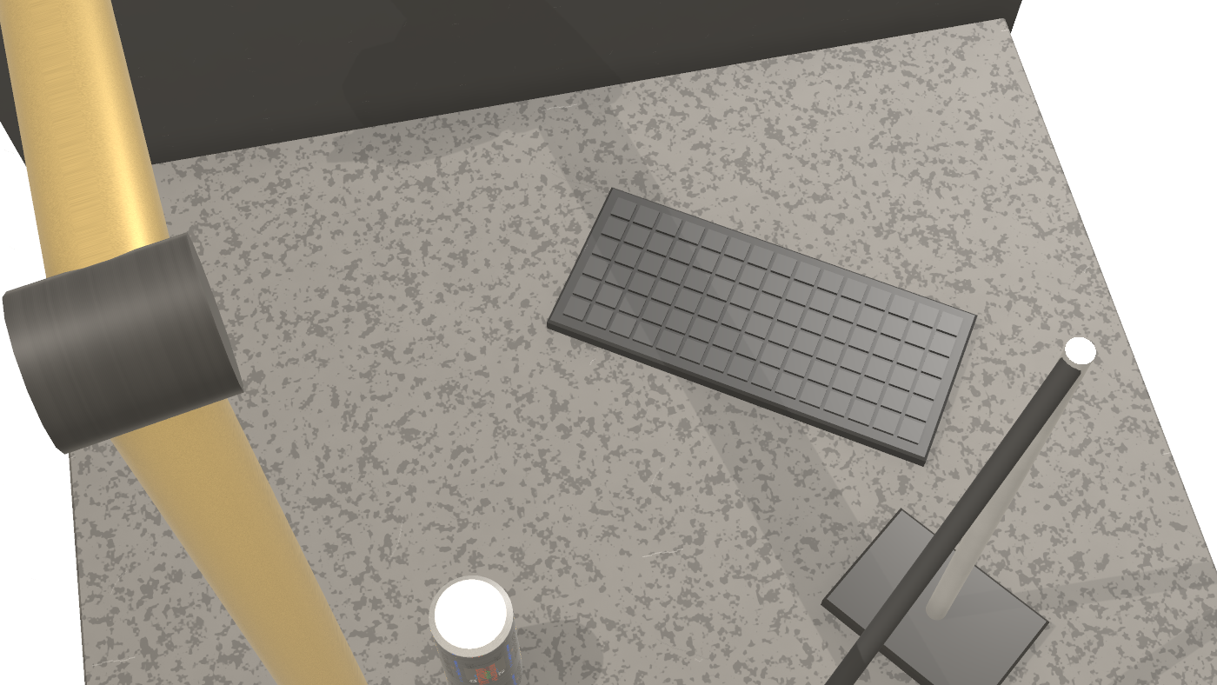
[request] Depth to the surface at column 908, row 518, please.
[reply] Roughly 1.22 meters
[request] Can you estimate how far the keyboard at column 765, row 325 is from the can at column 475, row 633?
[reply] Roughly 0.36 meters
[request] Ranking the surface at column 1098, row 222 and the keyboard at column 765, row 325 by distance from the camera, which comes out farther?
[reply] The surface at column 1098, row 222
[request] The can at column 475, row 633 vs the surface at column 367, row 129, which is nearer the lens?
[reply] The can at column 475, row 633
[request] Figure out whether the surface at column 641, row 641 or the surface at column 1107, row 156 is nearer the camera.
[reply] The surface at column 641, row 641
